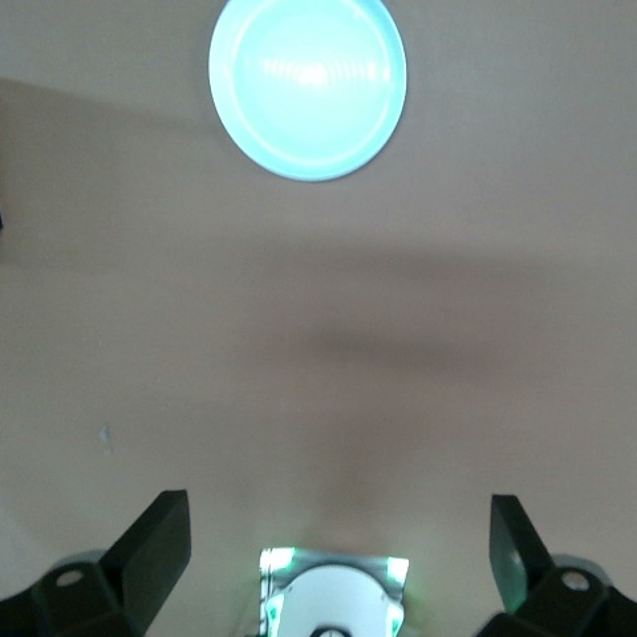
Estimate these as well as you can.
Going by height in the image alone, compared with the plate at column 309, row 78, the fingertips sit lower.
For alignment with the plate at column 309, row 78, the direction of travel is left.
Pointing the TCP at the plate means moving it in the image up.
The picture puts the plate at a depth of 0.49 meters.
